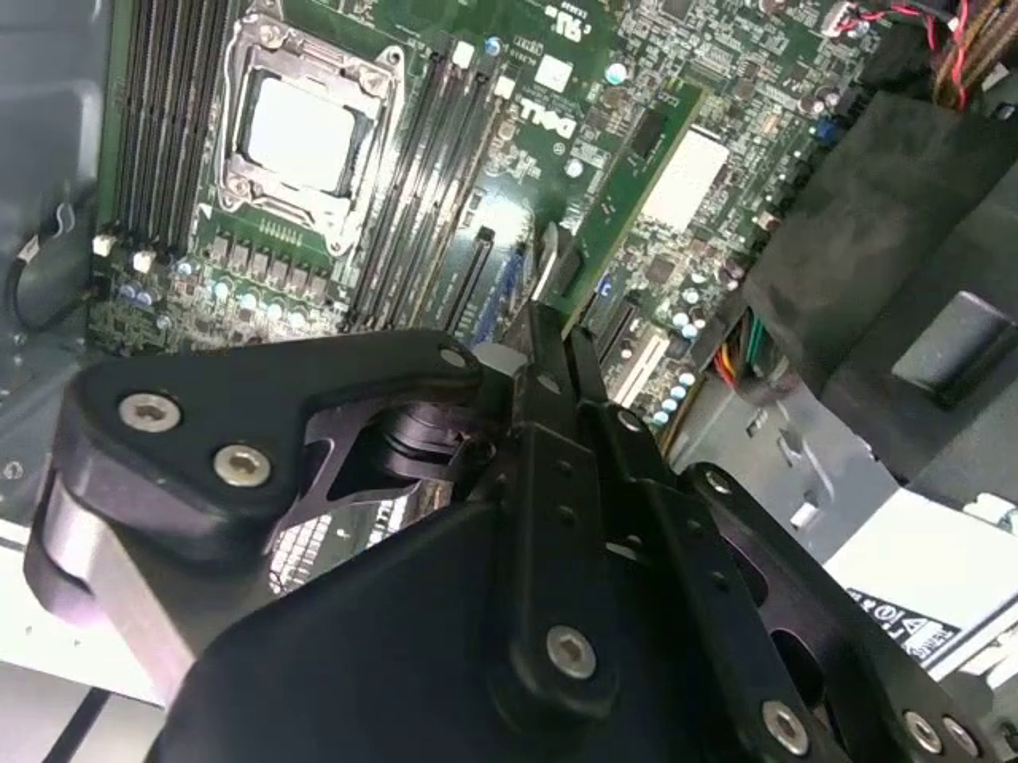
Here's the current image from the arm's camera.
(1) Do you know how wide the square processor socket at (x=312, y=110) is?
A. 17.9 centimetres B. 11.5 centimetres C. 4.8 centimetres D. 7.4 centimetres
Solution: D
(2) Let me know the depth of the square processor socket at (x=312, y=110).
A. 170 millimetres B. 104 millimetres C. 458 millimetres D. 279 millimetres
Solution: D
